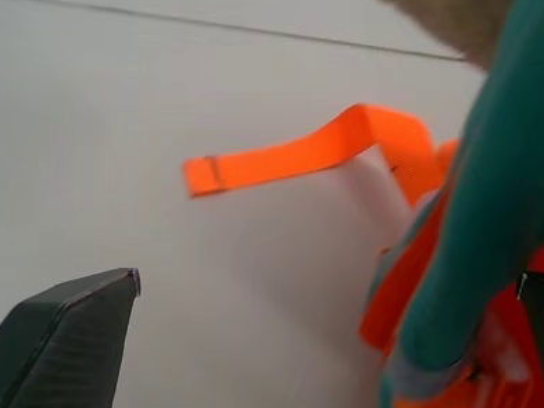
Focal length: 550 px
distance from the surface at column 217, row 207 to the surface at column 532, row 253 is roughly 192 mm
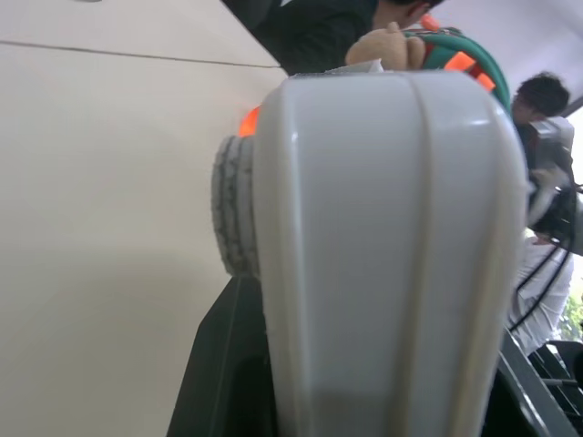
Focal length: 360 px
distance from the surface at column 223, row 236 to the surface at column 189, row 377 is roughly 24 mm
